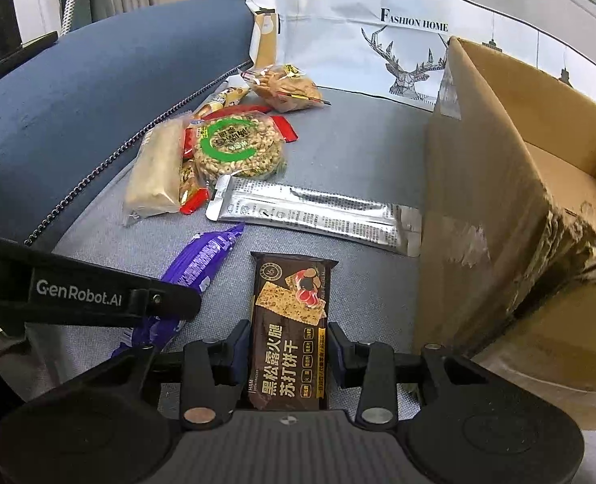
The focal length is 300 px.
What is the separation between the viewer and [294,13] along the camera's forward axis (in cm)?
46.4

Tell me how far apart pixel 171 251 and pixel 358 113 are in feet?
0.945

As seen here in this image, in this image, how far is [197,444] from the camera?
1.81 inches

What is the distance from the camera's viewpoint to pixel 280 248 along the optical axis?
20.8 cm

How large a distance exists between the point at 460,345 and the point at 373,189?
18.5cm

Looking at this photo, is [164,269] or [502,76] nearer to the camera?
[164,269]

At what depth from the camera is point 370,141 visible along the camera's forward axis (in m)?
0.314

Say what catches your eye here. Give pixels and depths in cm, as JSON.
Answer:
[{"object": "dark brown cracker packet", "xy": [290, 322], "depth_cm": 13.5}]

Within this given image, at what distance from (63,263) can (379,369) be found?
97mm

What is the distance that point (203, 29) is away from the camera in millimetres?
316

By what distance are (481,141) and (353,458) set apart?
0.128 m

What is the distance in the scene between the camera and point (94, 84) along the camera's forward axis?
194 millimetres

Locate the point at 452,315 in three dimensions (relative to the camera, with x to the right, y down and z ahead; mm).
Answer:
(63, 29, 109)

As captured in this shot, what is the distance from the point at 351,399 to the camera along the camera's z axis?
131mm

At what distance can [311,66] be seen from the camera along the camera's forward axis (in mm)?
491

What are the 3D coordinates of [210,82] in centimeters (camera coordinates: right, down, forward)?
(-12.0, -22.5, 36.9)

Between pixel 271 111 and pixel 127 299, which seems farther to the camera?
pixel 271 111

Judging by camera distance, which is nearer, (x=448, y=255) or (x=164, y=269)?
(x=448, y=255)
